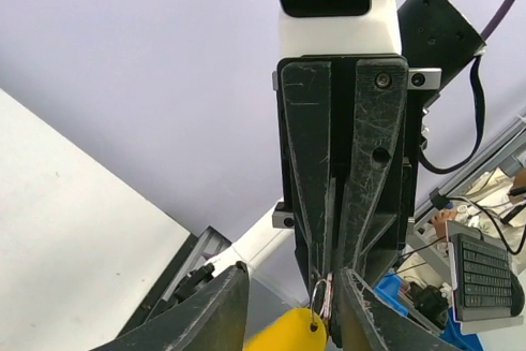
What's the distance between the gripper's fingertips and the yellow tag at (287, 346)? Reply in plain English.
The separation between the fingertips and the yellow tag at (287, 346) measures 2.9 cm.
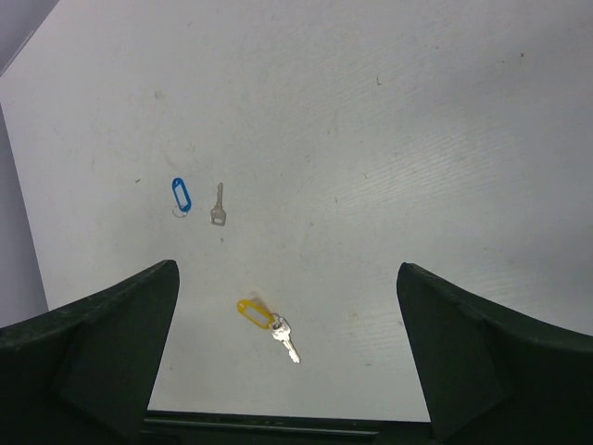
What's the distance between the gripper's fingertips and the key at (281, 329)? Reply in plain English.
The separation between the fingertips and the key at (281, 329) measures 28.5 cm.
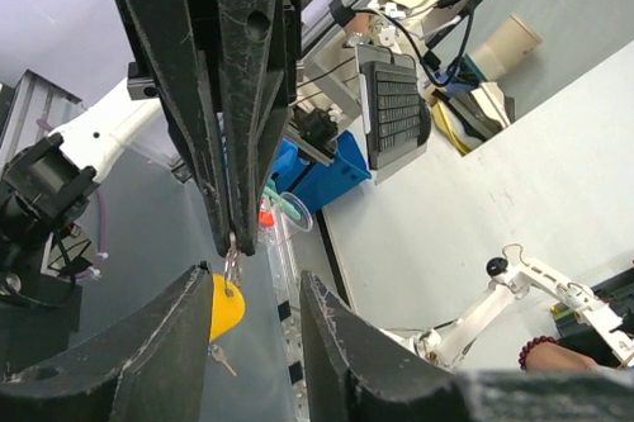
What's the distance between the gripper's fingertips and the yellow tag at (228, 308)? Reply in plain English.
The separation between the fingertips and the yellow tag at (228, 308) measures 4.0 cm.
